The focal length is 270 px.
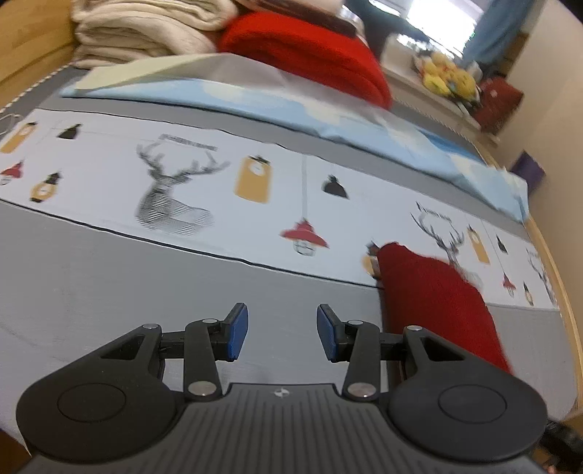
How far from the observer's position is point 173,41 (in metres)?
0.589

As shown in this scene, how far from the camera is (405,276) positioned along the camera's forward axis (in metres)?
0.398

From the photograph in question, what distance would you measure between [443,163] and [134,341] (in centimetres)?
100.3

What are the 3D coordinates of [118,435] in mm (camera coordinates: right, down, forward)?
(-35, 40, 38)

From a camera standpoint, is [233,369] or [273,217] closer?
[233,369]

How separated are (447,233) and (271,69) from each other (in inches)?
26.77

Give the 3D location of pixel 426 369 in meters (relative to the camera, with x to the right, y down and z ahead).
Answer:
(0.041, 0.036, 0.064)

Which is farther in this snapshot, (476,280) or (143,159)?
(476,280)

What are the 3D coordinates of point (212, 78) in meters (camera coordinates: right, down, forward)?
(-0.209, -0.483, 0.664)

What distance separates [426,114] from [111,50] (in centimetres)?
152.0

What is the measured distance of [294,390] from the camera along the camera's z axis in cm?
6.1

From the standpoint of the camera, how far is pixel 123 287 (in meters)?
0.316

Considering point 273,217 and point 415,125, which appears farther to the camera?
point 415,125

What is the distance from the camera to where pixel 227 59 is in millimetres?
633

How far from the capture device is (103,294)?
299mm

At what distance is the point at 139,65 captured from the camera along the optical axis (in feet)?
1.916

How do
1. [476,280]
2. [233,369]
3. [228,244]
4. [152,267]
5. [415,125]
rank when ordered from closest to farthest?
[233,369] < [152,267] < [228,244] < [476,280] < [415,125]

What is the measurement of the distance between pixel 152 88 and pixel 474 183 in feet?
3.689

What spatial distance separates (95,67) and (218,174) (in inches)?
28.88

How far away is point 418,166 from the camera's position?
75.9cm

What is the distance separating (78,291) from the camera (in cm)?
28.8

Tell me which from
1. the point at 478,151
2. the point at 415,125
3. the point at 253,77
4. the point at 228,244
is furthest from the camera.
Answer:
the point at 478,151

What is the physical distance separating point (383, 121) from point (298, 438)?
3.182 feet
